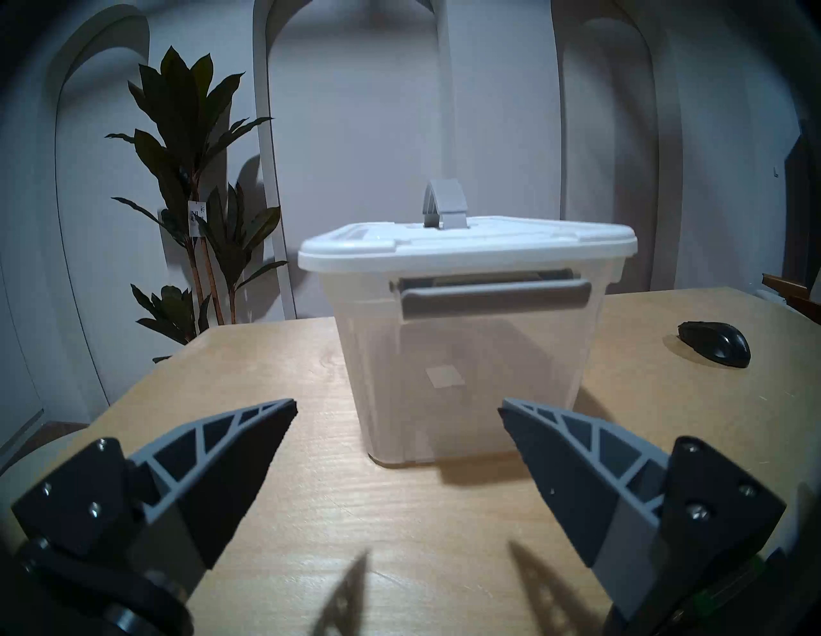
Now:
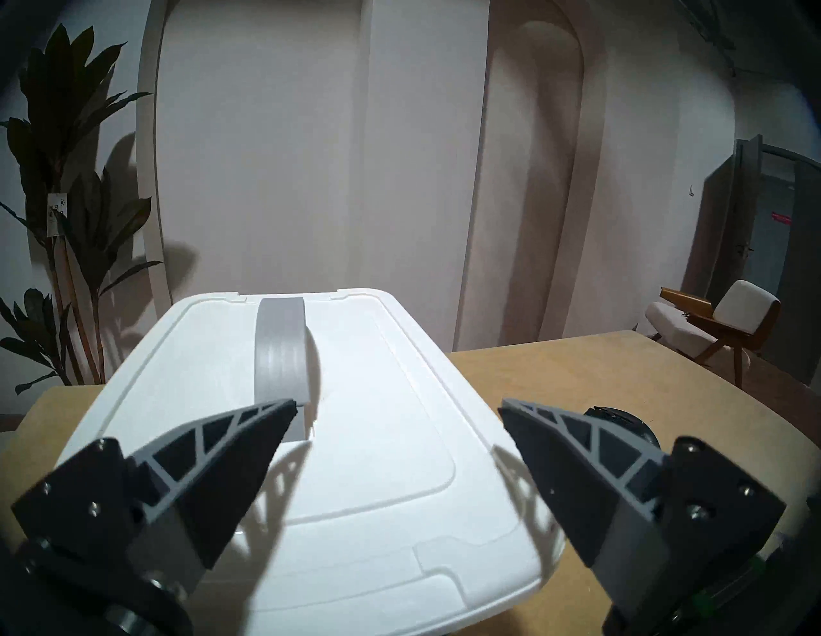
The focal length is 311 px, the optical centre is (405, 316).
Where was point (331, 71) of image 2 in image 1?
[419, 88]
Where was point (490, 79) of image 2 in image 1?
[564, 75]
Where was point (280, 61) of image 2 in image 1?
[374, 85]
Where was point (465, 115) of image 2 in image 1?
[546, 110]
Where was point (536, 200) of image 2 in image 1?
[626, 187]
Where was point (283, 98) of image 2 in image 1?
[380, 117]
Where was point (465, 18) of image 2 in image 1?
[532, 24]
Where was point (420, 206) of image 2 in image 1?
[510, 198]
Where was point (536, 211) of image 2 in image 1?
[627, 198]
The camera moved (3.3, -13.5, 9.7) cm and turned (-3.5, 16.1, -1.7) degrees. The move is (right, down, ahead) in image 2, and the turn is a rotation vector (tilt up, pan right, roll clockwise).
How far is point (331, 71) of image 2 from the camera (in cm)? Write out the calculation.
Match in image 1: (419, 88)
Lens distortion: too large to triangulate
Depth by eye ≈ 114.6 cm
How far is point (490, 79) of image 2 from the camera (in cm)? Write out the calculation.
Match in image 1: (564, 75)
Lens distortion: too large to triangulate
Depth by eye ≈ 139.8 cm
